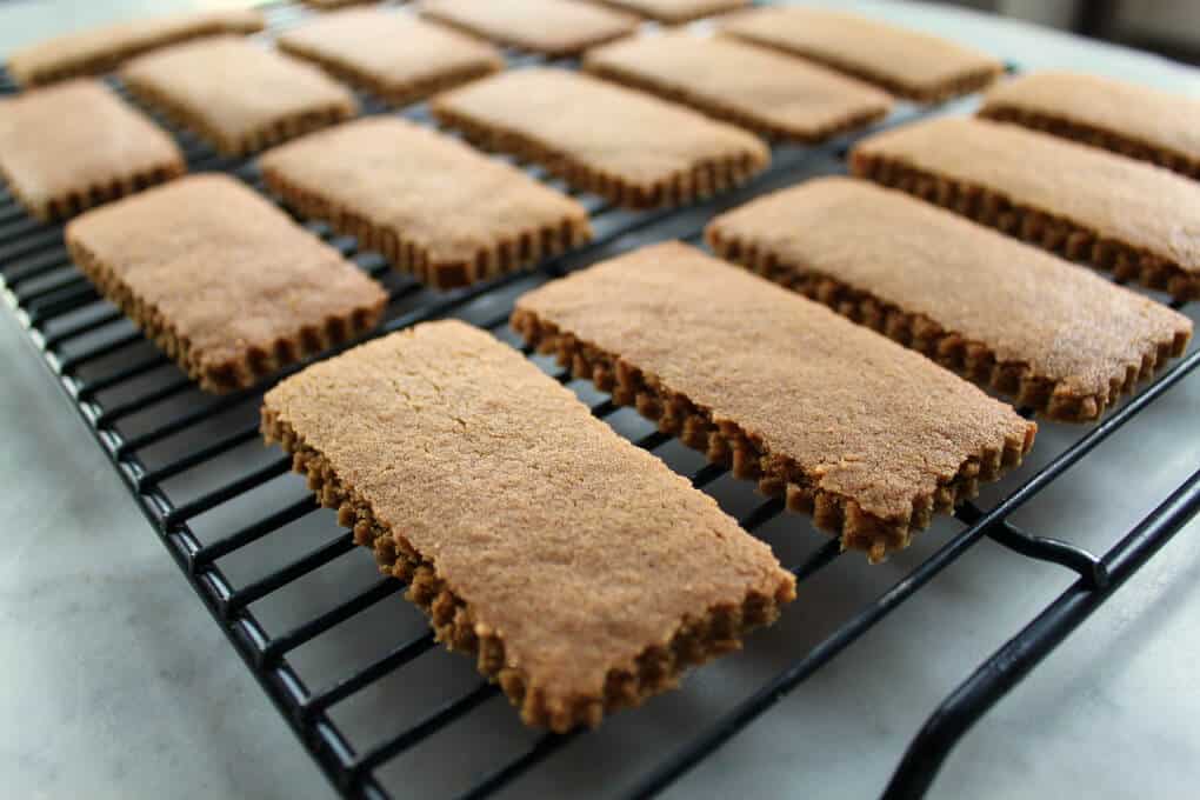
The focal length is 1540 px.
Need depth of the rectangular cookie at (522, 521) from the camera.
about 7.8 inches

